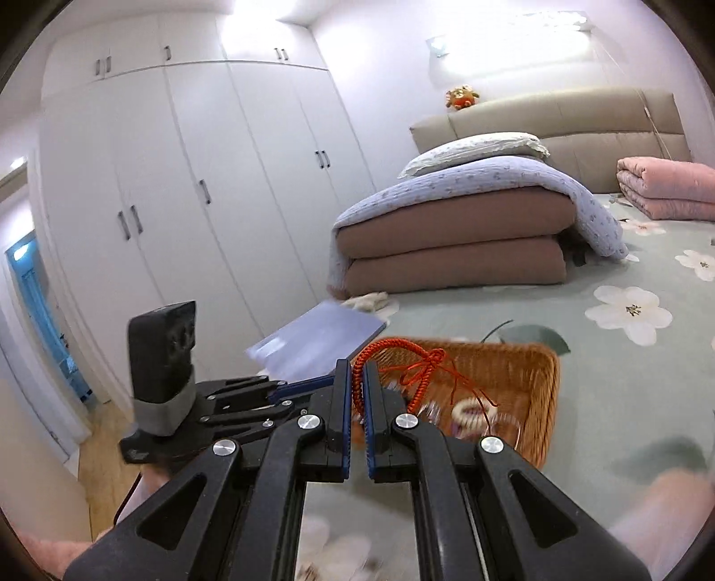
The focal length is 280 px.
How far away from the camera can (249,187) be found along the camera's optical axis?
1258 millimetres

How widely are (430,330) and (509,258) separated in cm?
24.7

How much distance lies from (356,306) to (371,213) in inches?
9.65

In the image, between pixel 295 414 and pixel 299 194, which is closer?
pixel 295 414

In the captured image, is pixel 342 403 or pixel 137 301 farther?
pixel 137 301

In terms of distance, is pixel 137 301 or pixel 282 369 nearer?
pixel 282 369

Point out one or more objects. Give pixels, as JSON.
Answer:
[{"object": "beaded bracelet", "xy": [469, 409]}]

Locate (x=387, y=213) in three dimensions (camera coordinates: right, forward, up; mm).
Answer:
(79, 675, 215)

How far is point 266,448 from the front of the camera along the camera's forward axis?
0.066m

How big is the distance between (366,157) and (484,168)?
1683mm

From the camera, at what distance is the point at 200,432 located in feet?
0.473

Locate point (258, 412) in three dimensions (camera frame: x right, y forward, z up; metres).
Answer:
(-0.068, 0.172, -0.080)

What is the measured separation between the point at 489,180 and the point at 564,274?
0.265 metres

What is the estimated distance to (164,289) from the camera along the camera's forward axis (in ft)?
3.098

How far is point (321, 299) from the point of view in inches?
64.07

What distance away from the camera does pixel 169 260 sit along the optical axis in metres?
0.959

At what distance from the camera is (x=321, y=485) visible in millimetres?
284

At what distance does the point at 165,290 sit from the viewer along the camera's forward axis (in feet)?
3.106
